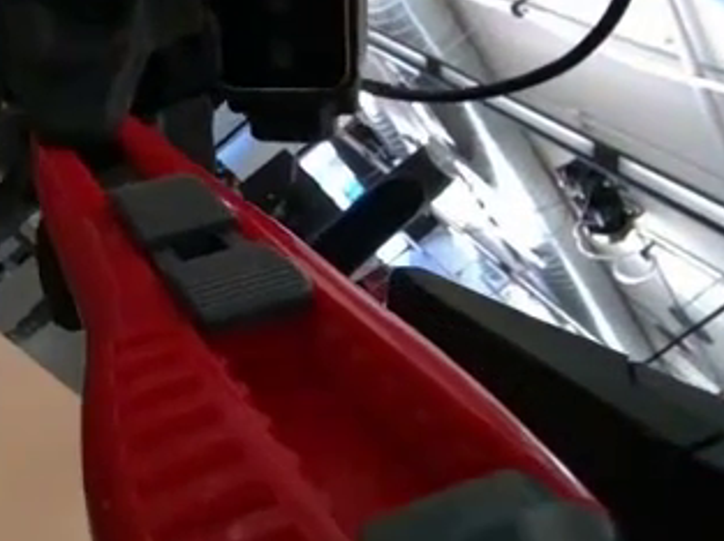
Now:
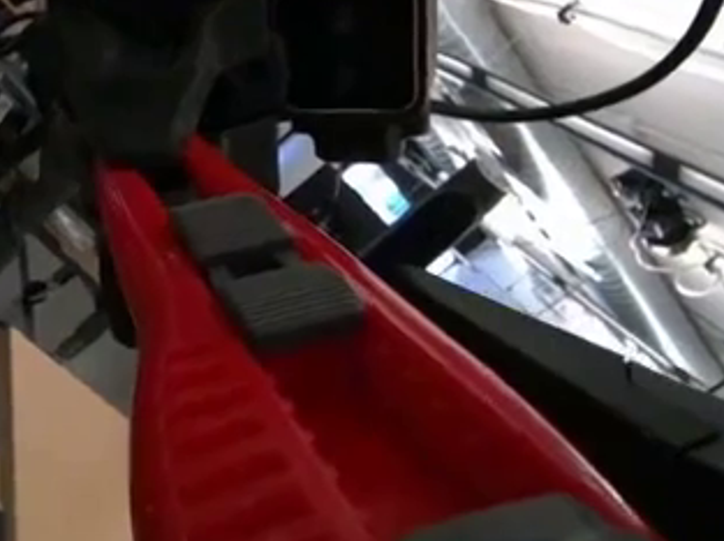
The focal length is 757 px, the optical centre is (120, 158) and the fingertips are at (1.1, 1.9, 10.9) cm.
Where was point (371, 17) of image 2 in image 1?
out of view
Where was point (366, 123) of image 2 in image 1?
[300, 102]
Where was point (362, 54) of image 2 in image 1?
[295, 33]
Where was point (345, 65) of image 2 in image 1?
[279, 44]
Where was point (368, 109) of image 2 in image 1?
[303, 88]
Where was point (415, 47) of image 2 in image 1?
[346, 26]
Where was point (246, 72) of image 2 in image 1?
[180, 50]
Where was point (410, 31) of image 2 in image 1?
[341, 10]
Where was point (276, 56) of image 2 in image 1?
[210, 34]
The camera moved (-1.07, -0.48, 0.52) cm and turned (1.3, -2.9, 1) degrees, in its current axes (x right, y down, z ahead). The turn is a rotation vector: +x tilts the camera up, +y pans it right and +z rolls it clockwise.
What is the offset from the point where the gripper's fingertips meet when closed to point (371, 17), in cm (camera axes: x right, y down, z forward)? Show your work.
In image 1: out of view, so can't triangulate
Depth by eye ~ 24.3 cm
Right of the camera = (x - centre x) * depth / focal length = (371 - 120) * 24.3 / 757 = 8.1 cm
Down from the camera = (y - centre y) * depth / focal length = (17 - 158) * 24.3 / 757 = -4.5 cm
From the fingertips = (right, down, depth) - fingertips = (8.1, -4.5, 24.3) - (1.1, 1.9, 10.9) = (7.0, -6.4, 13.4) cm
Between the fingers? no
